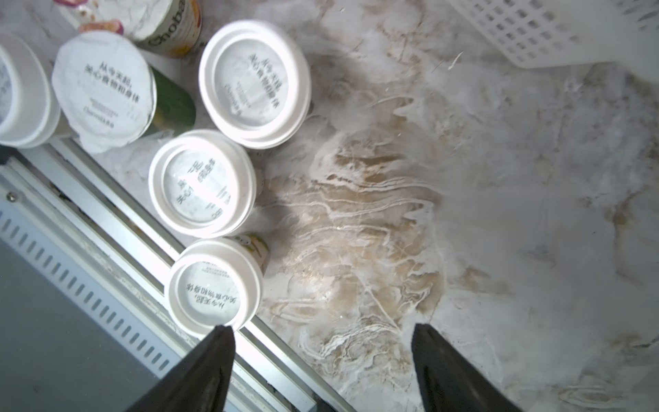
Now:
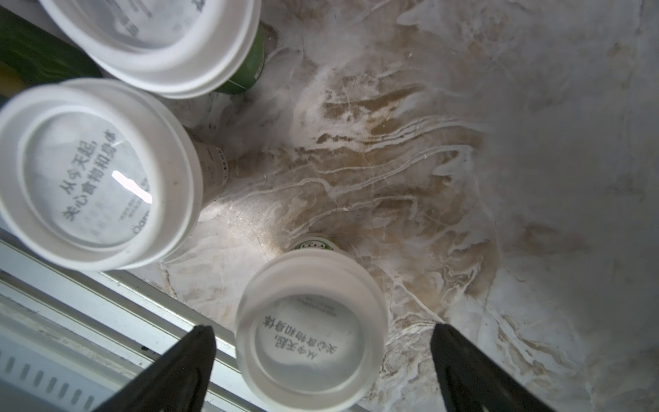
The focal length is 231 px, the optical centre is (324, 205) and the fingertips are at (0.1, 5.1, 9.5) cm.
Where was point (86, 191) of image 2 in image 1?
[191, 188]
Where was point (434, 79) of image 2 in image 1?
[413, 153]
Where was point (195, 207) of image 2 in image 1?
[248, 210]
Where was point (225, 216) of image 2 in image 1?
[254, 215]
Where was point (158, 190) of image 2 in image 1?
[235, 199]
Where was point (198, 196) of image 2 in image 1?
[251, 204]
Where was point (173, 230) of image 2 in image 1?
[234, 221]
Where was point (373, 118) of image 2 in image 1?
[367, 170]
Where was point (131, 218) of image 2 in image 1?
[212, 208]
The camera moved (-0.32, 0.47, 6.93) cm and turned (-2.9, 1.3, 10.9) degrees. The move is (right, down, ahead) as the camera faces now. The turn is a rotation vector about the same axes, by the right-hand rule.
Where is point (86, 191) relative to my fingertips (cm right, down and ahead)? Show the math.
In image 1: (191, 188)
Lens distortion: small
Without the rotation = (191, 188) rotated by (2.9, -1.3, -10.9) degrees = (182, 202)
Disparity in x = 182 - 86 = 96 px
Pixels from centre = 182 - 324 = -142 px
Depth = (focal length * move right - pixels from centre * move ahead) / disparity = (231 * (-0.32) - (-142) * 6.93) / 96 = (-73.92 - (-984.06)) / 96 = 910.14 / 96 = 9.5 cm
Right of the camera = (x - centre x) * depth / focal length = (86 - 324) * 9.5 / 231 = -9.8 cm
Down from the camera = (y - centre y) * depth / focal length = (191 - 205) * 9.5 / 231 = -0.6 cm
Offset = (right, down, depth) - fingertips = (-9.8, -0.6, 9.5) - (0.1, 5.1, 9.5) = (-9.9, -5.7, 0.0) cm
Between the fingers? no
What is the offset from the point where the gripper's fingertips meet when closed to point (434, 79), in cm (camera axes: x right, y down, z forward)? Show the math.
In image 1: (413, 153)
Lens distortion: small
Without the rotation = (413, 153) rotated by (2.9, -1.3, -10.9) degrees = (396, 125)
Disparity in y = 125 - 79 = 46 px
Pixels from centre = 125 - 205 = -80 px
Depth = (focal length * move down - pixels from centre * move ahead) / disparity = (231 * 0.47 - (-80) * 6.93) / 46 = (108.57 - (-554.4)) / 46 = 662.97 / 46 = 14.4 cm
Right of the camera ≈ 6.9 cm
Down from the camera ≈ -7.3 cm
Offset = (right, down, depth) - fingertips = (6.9, -7.3, 14.4) - (0.1, 5.1, 9.5) = (6.8, -12.4, 4.9) cm
Between the fingers? no
